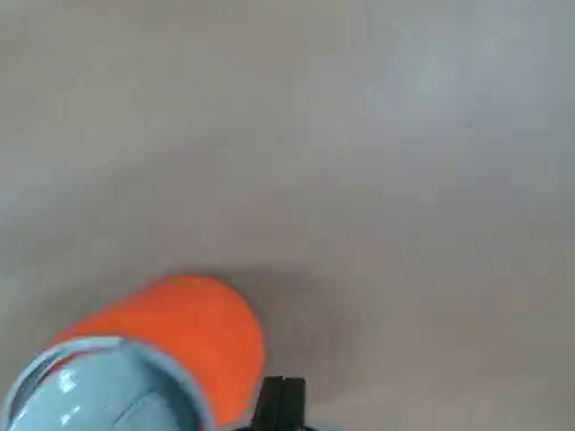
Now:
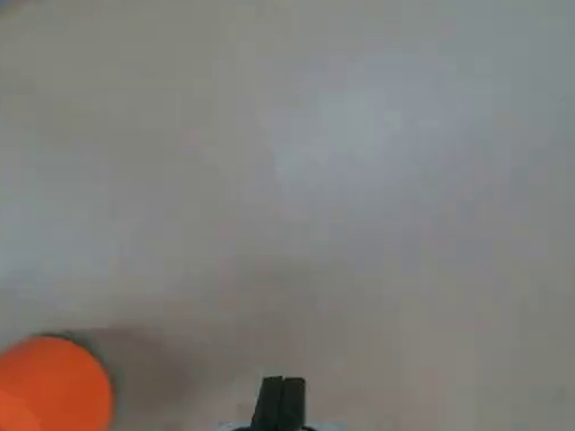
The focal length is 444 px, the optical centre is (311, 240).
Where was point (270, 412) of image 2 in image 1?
on the gripper
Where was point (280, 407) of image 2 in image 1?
on the gripper
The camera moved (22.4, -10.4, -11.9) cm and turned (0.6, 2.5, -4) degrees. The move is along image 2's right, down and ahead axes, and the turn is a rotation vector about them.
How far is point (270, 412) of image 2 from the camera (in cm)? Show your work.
Same point in image 1: it moves with the camera, so can't triangulate
Depth by eye ~ 12.2 cm
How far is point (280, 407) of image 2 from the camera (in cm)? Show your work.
Same point in image 1: it moves with the camera, so can't triangulate
Depth by eye ~ 12.4 cm
